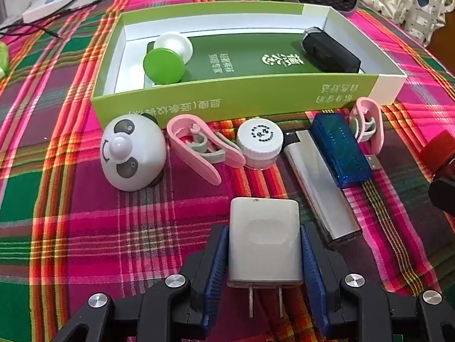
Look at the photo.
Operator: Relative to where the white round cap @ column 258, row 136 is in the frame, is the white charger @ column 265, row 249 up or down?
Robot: Down.
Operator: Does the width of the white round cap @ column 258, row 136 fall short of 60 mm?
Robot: Yep.
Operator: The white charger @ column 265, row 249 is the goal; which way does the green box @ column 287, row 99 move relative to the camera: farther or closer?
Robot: Closer.
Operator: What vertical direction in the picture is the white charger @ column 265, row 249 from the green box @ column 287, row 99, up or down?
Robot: Down.
